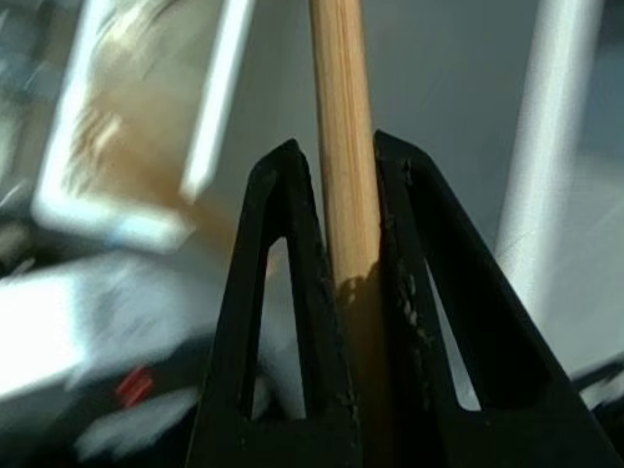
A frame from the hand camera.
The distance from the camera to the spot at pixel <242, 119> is 38cm.
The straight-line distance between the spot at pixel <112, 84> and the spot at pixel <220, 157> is 7cm.
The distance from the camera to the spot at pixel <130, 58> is 41cm.
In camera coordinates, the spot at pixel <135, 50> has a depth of 41cm.
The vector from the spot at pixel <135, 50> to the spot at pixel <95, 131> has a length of 5cm.
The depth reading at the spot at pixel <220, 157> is 39cm.
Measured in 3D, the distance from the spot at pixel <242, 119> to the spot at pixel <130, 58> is 8cm.
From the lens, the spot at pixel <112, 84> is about 40cm away.
